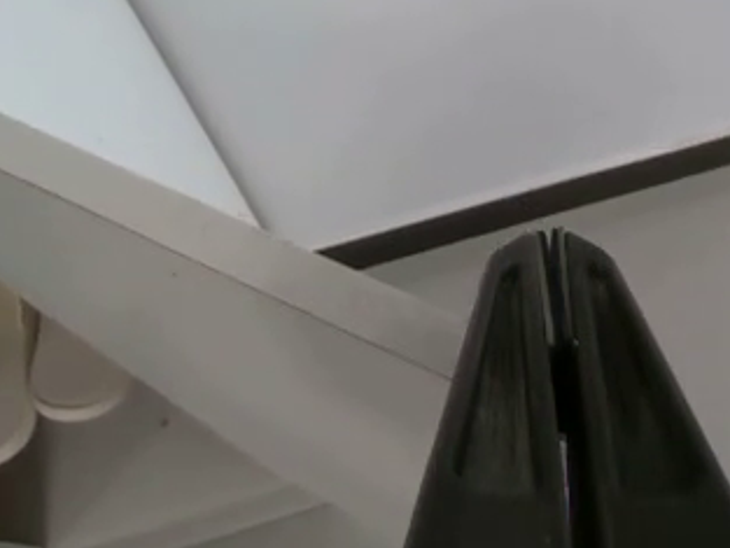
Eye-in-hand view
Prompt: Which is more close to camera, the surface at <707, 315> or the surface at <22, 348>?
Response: surface at <22, 348>

